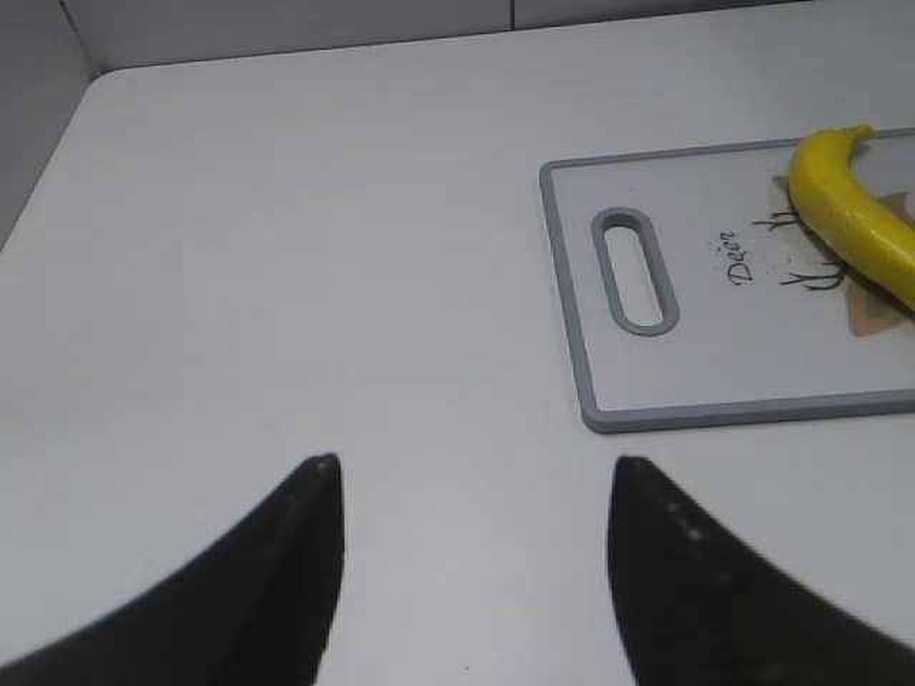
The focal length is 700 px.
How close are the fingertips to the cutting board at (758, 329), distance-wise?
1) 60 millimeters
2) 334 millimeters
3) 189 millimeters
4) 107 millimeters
2
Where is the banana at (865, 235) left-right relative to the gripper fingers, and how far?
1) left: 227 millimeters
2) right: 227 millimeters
2
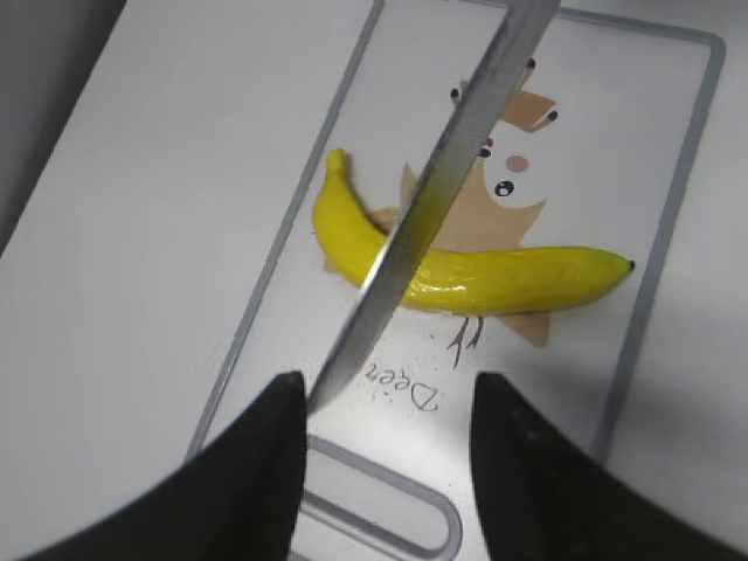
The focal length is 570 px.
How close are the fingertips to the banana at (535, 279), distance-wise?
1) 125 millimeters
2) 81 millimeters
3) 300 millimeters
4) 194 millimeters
4
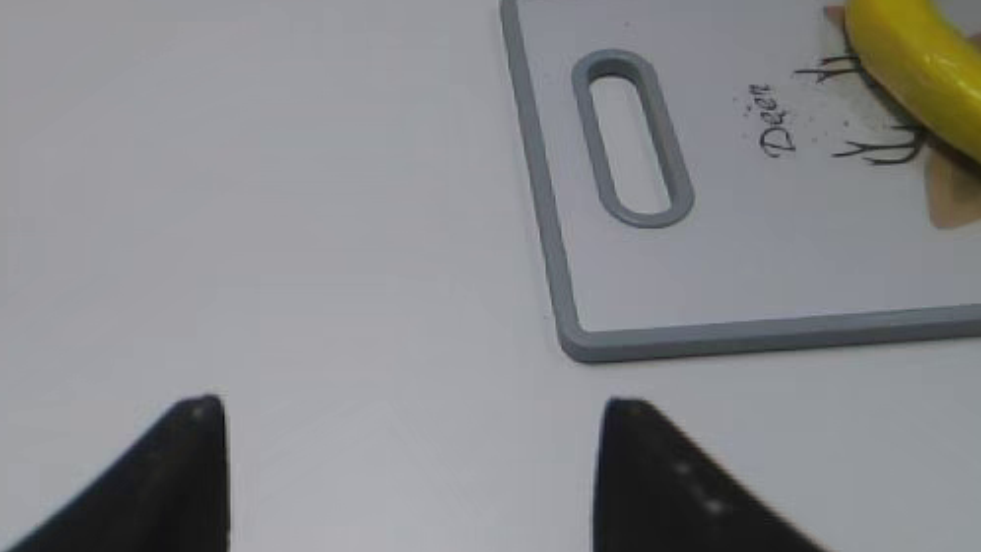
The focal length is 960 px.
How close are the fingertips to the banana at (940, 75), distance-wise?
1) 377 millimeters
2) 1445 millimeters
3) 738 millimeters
1
